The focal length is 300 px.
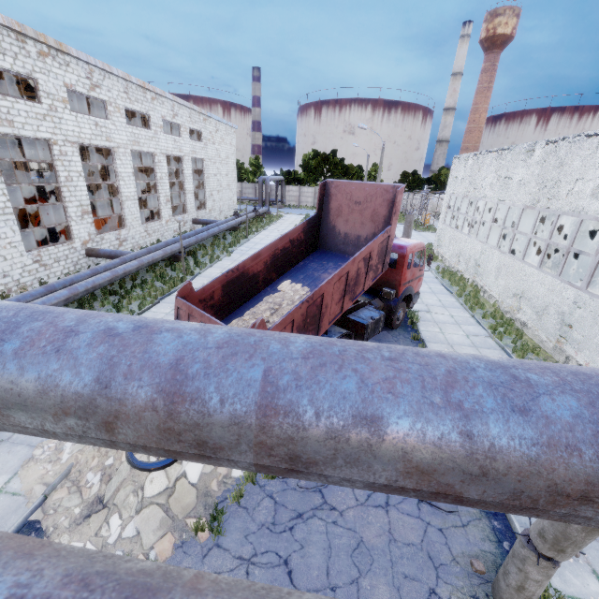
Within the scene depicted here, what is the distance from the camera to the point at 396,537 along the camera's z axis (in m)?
5.46

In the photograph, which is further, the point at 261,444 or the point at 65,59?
the point at 65,59

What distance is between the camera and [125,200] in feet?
67.9

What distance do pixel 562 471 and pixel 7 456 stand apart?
951 centimetres

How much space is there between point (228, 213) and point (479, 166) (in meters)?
29.8

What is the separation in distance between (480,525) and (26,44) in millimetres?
23627

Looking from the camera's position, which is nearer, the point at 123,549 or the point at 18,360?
the point at 18,360

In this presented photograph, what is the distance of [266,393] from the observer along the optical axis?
1.06 metres

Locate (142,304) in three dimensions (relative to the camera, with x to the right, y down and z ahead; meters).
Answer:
(-7.12, 0.23, 13.60)

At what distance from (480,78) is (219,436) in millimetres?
102030

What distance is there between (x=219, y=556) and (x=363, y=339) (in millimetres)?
6931

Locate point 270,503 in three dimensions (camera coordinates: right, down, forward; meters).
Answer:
(-0.56, 4.02, 5.92)

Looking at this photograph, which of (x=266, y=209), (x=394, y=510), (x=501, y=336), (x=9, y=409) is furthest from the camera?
(x=266, y=209)

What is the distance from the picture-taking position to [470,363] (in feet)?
3.72

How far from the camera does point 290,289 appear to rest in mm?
9938

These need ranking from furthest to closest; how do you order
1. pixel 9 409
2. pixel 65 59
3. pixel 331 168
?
pixel 331 168 → pixel 65 59 → pixel 9 409

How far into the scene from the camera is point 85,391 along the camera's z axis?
1105mm

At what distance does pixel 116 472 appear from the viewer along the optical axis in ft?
19.2

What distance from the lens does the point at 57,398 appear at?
1119mm

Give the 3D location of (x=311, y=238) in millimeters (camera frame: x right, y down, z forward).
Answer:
(443, -2322, 11344)

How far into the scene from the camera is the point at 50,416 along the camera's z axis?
1.14 metres

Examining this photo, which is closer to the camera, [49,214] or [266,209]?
[49,214]

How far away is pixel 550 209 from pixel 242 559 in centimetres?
1601
